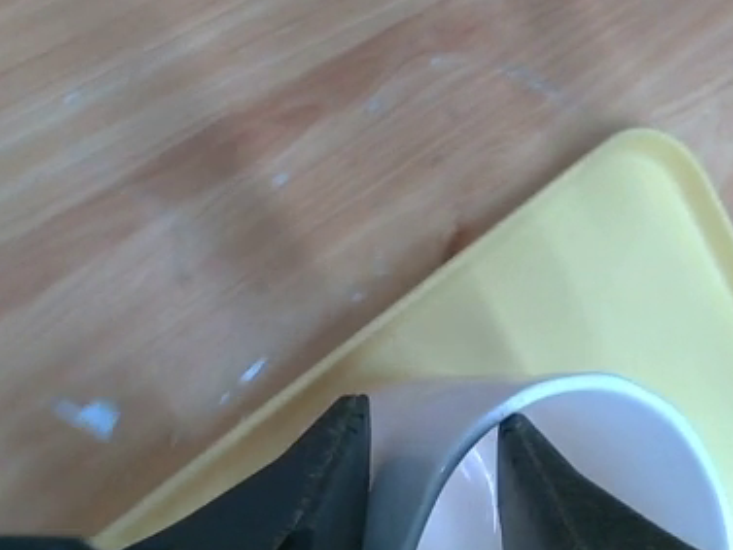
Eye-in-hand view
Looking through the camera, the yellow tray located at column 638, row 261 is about 10.7 inches away.
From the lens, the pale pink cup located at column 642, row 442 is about 6.4 inches away.
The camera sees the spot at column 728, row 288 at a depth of 11.4 inches.
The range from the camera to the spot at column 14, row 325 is 7.4 inches.
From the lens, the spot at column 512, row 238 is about 9.8 inches away.
